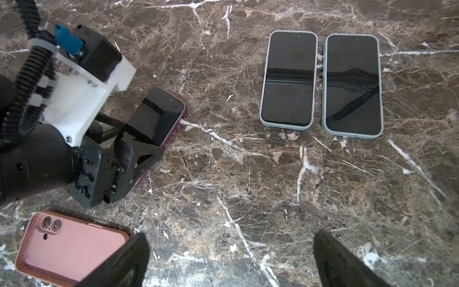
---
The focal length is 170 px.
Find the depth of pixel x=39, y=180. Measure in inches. approximately 5.5 inches
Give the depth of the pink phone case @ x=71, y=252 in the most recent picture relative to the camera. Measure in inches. approximately 9.4 inches
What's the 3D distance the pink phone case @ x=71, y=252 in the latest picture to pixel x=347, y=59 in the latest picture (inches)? approximately 18.3 inches
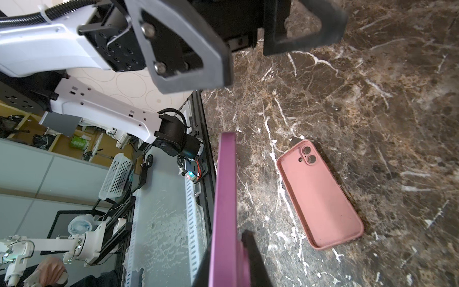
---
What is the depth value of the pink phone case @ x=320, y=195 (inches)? approximately 10.3 inches
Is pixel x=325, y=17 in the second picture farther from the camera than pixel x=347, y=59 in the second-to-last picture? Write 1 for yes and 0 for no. 0
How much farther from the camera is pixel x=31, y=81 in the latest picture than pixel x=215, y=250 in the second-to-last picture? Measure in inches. 2.5 inches
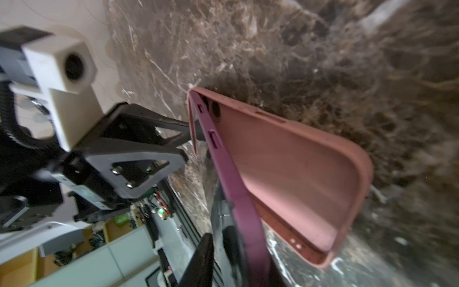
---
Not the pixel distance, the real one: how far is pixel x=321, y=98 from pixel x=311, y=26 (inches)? approximately 1.2 inches
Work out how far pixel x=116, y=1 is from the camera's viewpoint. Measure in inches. approximately 12.4 inches
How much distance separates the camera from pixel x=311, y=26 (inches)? approximately 3.0 inches
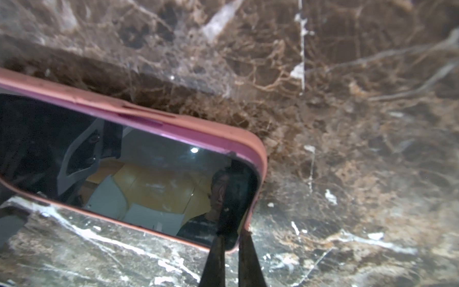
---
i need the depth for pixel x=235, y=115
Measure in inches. approximately 3.0 inches
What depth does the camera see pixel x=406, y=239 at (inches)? approximately 3.5 inches
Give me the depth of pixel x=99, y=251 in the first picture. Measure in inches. approximately 9.2 inches
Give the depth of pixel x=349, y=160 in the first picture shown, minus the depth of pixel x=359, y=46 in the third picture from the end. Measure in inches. -2.8 inches
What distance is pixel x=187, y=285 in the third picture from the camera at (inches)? approximately 2.4 inches
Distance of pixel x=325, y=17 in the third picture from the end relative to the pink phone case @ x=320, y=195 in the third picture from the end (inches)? approximately 8.9 inches
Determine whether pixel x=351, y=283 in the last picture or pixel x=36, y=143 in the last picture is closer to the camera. pixel x=36, y=143 in the last picture
